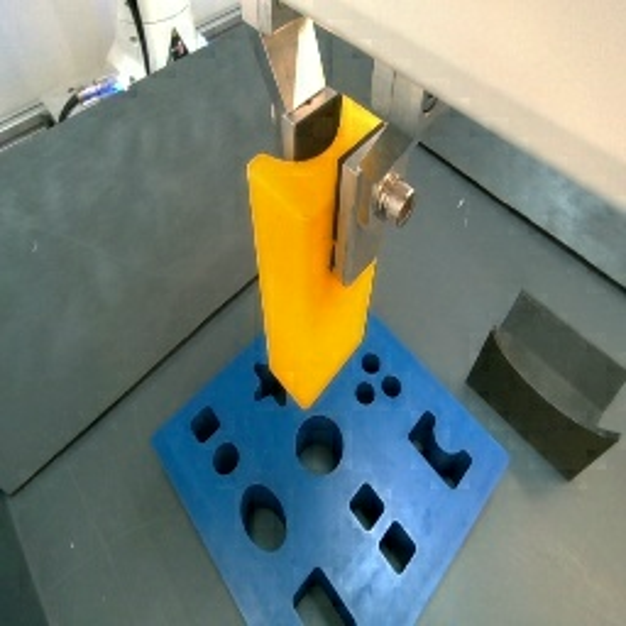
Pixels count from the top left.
spatial distance the blue board at 233,475 to point 191,419 (centimetres): 5.8
the upright orange bar at 314,257 to point 123,96 dist (centimetres): 71.4
the blue board at 233,475 camera depth (centimetres): 32.5
foreground pick, the upright orange bar at 314,257 vs point 578,360: upright orange bar at 314,257
point 123,96 z-depth (centimetres): 69.3
point 607,348 depth (from camera) (centimetres): 44.1
